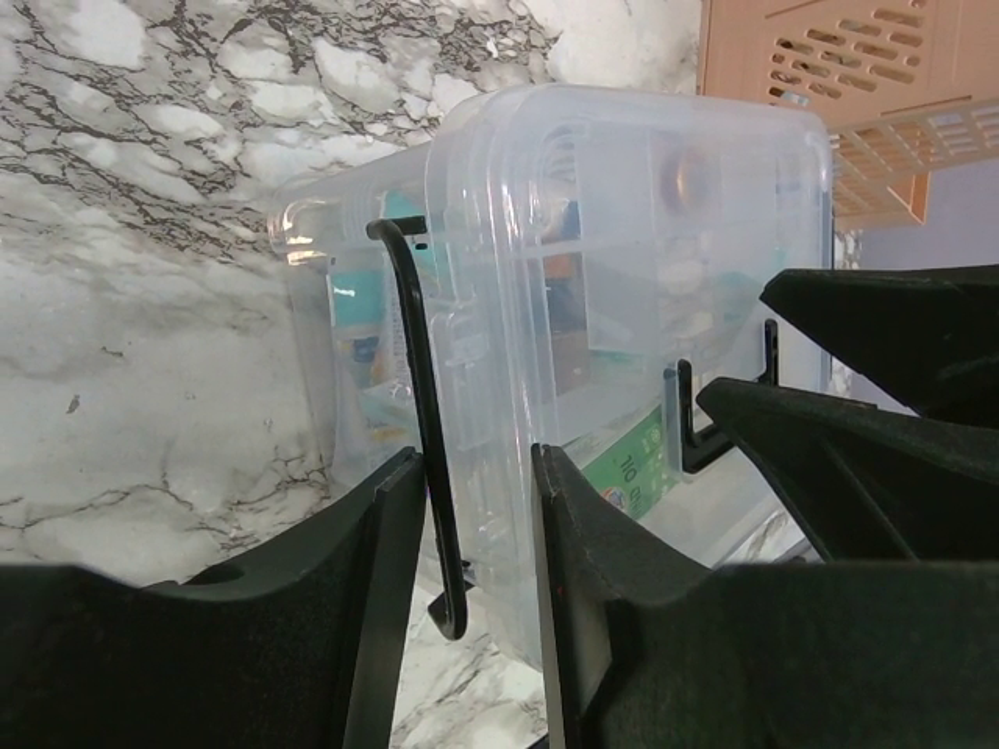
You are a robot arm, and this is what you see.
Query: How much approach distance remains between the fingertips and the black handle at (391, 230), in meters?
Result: 0.031
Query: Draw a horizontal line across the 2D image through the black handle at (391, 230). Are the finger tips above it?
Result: no
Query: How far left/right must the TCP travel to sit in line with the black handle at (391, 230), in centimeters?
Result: left by 1.8
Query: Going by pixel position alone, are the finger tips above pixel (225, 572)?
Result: yes
